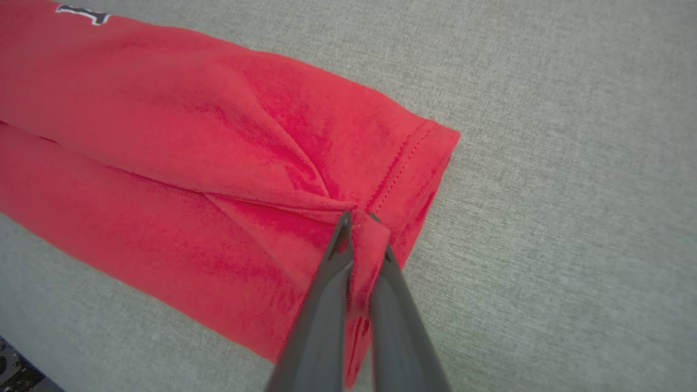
> Not the pixel distance, the real one: how far is the surface at column 260, row 134 from the surface at column 446, row 235? Tell me briefly.
Approximately 10 cm.
> what depth is the surface at column 151, row 313 at
Tell me briefly.
13 cm.
> How far back from the lens is the surface at column 446, row 235? Tell me briefly.
Depth: 12 cm.
> What's the distance to the surface at column 173, row 136 from the camera position? Answer in a sentence.
It's 13 cm away.
> Tell me the distance from the viewpoint to the surface at column 260, row 134. Tell me briefly.
13 cm.
> Depth order question: does the surface at column 561, row 331 come after the surface at column 420, row 64 going away from the camera? True or false?
false
> Are the camera and the surface at column 262, row 194 more than 30 cm apart? True or false?
false
> Judging from the image, how far is the surface at column 151, row 313 from the surface at column 173, row 136? Tell me briefly.
~9 cm
